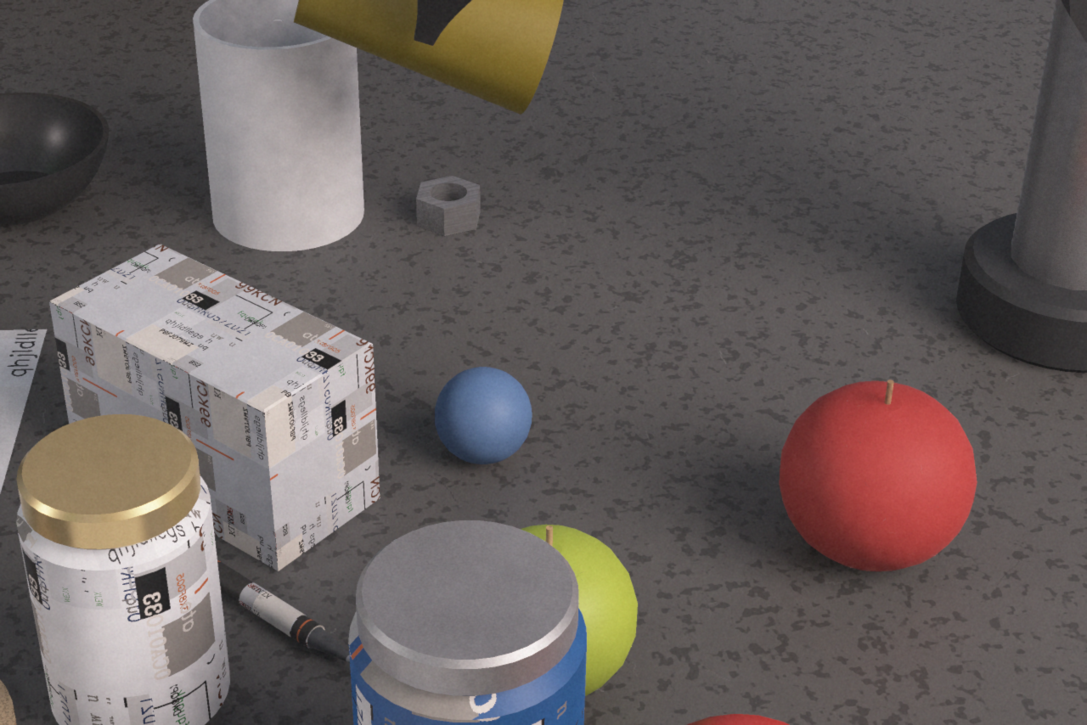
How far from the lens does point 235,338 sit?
0.74 metres

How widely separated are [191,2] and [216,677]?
67.6cm

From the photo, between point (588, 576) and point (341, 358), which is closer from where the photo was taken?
point (588, 576)

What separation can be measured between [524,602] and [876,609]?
0.710 ft

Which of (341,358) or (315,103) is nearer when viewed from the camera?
(341,358)

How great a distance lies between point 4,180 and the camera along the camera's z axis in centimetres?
100.8

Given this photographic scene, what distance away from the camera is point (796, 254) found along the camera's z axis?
96.2 cm

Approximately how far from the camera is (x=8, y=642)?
2.324ft

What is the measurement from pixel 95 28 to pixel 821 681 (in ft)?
2.36

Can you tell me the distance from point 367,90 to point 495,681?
633mm

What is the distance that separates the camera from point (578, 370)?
86.9cm

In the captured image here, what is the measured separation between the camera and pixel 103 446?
630 millimetres

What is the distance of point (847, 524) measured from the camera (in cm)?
71.3

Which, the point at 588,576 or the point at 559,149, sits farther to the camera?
the point at 559,149

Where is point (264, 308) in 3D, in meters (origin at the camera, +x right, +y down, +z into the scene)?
(-0.116, -0.022, 0.760)

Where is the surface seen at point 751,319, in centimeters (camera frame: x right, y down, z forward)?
(10.4, -2.1, 90.8)

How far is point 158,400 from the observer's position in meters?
0.74

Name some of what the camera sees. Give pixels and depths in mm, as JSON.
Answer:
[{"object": "jar", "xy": [123, 574], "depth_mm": 609}, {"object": "nut", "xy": [447, 205], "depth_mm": 965}]
